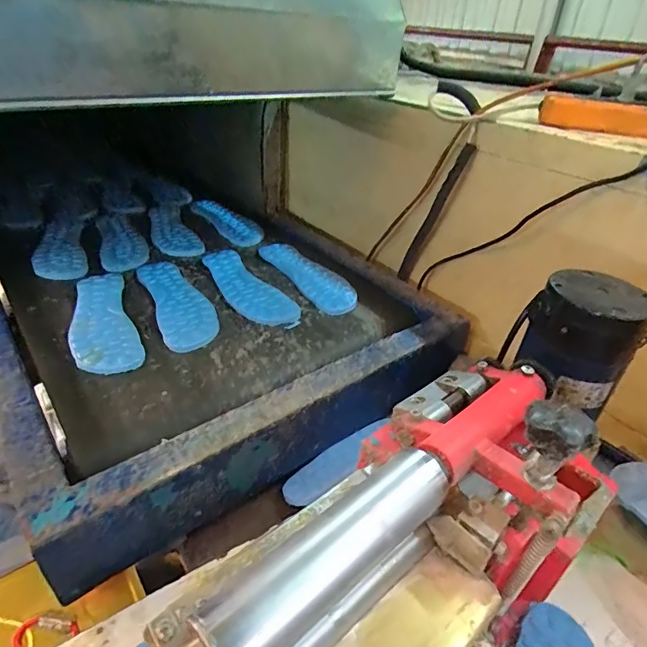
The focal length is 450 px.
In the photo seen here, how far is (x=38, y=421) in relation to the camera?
0.476 m

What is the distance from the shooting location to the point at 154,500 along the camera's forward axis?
1.423 ft

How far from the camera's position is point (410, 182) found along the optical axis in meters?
0.784

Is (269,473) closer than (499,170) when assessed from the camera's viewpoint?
Yes

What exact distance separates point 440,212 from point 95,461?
22.04 inches

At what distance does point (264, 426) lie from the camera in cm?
49.3

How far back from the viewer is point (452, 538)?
10.95 inches

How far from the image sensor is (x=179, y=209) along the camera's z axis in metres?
1.027

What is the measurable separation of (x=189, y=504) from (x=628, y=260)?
1.807 feet

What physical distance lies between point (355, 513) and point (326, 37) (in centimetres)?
68.6

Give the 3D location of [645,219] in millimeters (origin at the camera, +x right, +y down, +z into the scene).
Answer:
(344, -111, 482)

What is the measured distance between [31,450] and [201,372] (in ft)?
0.631

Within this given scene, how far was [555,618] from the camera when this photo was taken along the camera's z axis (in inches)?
16.52

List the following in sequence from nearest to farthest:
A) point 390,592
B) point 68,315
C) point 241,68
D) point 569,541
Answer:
point 390,592, point 569,541, point 241,68, point 68,315

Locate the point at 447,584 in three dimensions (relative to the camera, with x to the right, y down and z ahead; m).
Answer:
(0.075, 0.159, 0.274)

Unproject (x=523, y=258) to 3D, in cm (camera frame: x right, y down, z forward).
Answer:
(27.3, -8.9, 61.5)

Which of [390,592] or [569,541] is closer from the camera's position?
[390,592]

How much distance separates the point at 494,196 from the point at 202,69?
15.98 inches

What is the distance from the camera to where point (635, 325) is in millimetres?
373

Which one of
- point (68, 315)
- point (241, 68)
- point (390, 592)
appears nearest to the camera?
point (390, 592)

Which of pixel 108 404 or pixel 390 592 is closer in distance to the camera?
pixel 390 592

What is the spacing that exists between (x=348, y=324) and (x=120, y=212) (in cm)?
63.0

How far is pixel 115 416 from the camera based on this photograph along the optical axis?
1.627 feet
